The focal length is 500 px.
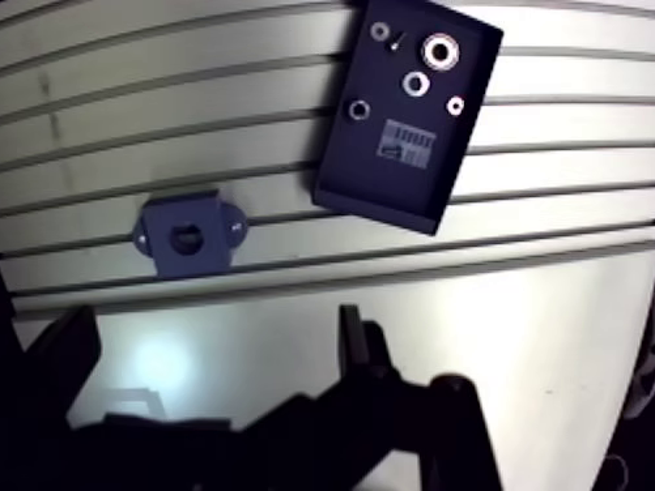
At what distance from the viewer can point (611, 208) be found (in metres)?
0.513

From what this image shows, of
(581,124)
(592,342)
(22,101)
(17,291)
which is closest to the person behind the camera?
(22,101)

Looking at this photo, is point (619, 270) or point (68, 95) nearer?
point (68, 95)

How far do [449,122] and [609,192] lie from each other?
0.219 m

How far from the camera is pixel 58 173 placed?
1.497ft

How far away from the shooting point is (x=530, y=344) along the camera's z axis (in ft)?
1.842

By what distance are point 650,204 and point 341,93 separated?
39.8cm

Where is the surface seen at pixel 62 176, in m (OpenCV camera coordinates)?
(-0.270, -0.072, 0.458)

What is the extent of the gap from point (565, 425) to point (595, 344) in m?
0.139

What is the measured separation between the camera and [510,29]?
1.418 feet

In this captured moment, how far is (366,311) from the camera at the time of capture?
0.526 m

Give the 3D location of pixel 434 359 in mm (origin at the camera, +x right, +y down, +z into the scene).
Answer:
(123, 130, 555)

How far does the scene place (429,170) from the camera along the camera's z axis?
1.566ft

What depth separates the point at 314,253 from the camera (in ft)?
1.674

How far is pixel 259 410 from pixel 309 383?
0.239ft

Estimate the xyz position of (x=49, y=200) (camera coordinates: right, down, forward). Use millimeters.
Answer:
(-295, -50, 473)

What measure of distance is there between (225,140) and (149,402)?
32.8 centimetres

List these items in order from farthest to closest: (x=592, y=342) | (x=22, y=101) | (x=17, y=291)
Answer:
(x=592, y=342) > (x=17, y=291) > (x=22, y=101)

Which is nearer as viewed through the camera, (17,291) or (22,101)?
(22,101)

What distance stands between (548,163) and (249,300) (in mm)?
347

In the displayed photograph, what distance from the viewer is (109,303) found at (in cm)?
51.8

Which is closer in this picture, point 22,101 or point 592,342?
point 22,101

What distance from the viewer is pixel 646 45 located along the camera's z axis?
0.439m
